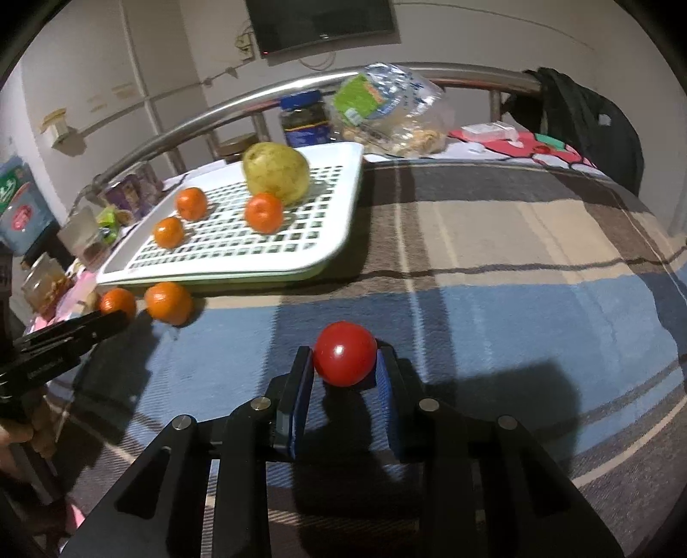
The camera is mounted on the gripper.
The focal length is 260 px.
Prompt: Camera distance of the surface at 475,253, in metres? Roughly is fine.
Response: roughly 0.18 m

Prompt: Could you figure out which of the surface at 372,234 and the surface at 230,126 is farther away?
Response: the surface at 230,126

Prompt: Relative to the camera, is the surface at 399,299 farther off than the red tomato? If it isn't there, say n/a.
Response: yes

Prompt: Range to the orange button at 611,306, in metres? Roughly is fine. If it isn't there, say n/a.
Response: n/a

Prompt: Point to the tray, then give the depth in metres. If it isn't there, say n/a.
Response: 306,255, 0.16 m

